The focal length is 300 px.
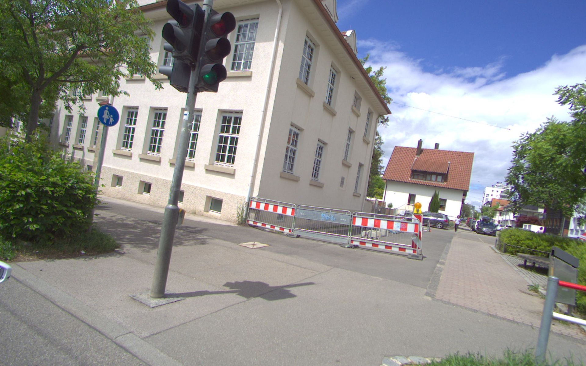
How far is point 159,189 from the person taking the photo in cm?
1467

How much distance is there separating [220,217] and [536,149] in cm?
1177

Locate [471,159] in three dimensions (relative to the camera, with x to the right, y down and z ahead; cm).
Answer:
(2273, -390, 3858)

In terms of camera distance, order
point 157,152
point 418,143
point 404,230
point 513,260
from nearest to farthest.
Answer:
point 404,230 → point 513,260 → point 157,152 → point 418,143

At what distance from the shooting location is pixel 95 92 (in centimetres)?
829

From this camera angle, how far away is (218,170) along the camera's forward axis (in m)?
12.9

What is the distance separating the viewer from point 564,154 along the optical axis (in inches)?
374

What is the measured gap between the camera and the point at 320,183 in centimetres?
1636

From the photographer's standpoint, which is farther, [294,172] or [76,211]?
[294,172]

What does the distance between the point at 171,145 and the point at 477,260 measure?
13820mm

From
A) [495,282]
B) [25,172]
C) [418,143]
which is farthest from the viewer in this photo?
[418,143]

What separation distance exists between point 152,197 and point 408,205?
1272 inches

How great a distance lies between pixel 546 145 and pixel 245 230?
11.0 m

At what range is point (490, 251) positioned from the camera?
50.8ft

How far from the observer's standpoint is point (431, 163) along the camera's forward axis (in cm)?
3983

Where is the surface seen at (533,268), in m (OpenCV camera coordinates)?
(8.78, 2.72, 11.05)

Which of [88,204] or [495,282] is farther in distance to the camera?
[495,282]

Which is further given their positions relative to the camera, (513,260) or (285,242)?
(513,260)

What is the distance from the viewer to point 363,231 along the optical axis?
53.4ft

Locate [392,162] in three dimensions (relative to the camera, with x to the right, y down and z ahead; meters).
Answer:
(13.73, -3.83, 41.94)

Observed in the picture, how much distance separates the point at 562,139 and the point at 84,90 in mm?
13755

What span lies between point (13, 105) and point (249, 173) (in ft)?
25.5

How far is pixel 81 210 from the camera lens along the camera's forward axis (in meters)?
5.10
